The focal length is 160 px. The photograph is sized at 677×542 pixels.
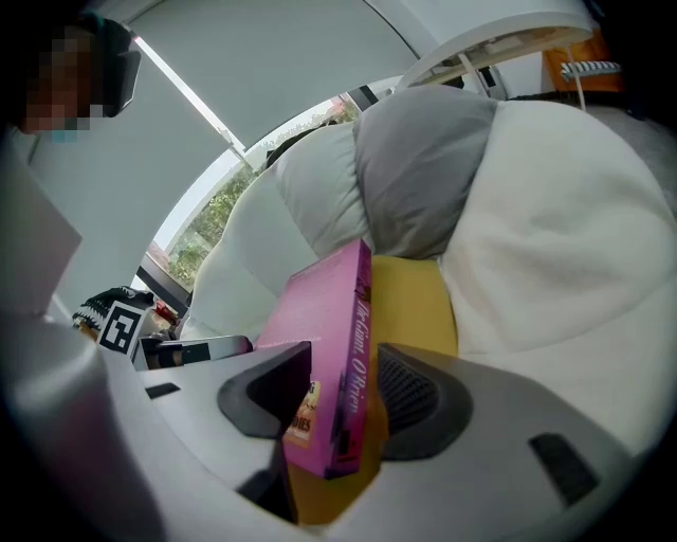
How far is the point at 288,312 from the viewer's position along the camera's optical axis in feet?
0.55

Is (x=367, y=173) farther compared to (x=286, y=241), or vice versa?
(x=286, y=241)

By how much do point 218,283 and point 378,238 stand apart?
0.42m

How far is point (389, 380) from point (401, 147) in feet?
0.84

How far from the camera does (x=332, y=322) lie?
4.88 inches

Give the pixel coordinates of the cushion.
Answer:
(418, 297)

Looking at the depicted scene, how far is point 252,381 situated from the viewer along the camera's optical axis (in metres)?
0.05

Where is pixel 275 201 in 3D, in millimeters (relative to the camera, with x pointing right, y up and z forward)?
(-169, 160, 363)

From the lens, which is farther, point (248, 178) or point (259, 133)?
point (248, 178)

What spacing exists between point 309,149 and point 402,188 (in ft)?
0.80

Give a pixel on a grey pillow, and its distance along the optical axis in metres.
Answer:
(413,170), 0.181 metres

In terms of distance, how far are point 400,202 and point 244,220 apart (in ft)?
1.26

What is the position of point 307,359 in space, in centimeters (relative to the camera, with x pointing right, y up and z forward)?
(-2.3, -5.8, 9.1)

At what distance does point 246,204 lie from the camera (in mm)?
381

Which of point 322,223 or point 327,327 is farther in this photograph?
point 322,223

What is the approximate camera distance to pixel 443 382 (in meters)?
0.04

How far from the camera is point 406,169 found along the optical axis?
187mm

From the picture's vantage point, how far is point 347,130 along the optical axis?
282mm

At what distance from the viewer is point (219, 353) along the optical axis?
142mm
